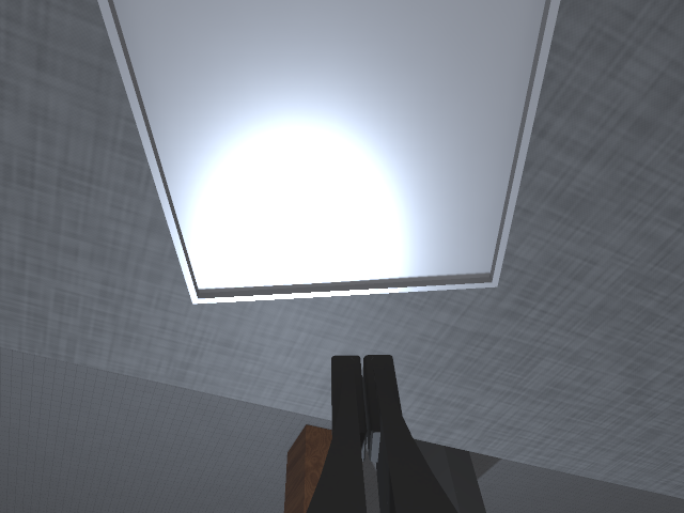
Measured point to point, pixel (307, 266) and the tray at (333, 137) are 11.1 cm apart.
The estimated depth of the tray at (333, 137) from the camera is 30.4 cm.
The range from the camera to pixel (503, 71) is 28.3 cm.
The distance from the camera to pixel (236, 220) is 33.9 cm.
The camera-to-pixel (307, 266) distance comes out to 36.8 cm.
